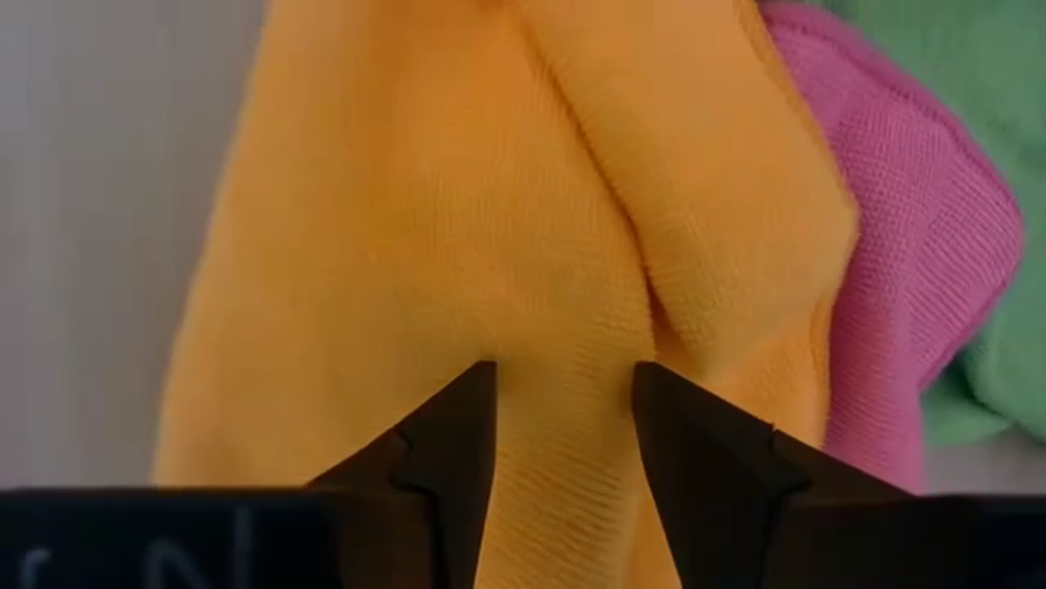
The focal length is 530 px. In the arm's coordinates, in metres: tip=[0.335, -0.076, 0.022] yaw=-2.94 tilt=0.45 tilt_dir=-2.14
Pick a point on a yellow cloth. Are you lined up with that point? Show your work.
Yellow cloth: at (535, 193)
Where the gripper would land: (576, 391)
Gap right in the picture ≈ -0.008 m
Gap up in the picture ≈ 0.040 m
Picture right, in the arm's axes = (cos(yaw), sin(yaw)) = (cos(-2.94), sin(-2.94)) = (-0.980, -0.200)
Picture up, in the arm's axes = (-sin(yaw), cos(yaw)) = (0.200, -0.980)
Move = gap right × picture right + gap up × picture up = -0.008 × (-0.980, -0.200) + 0.040 × (0.200, -0.980) = (0.016, -0.038) m
Goal = tip + move = (0.335, -0.076) + (0.016, -0.038) = (0.351, -0.114) m
Length of the move = √(0.016² + (-0.038)²) = 0.041 m
Lined up (within 0.02 m)? 0.041 ≥ 0.02, so no
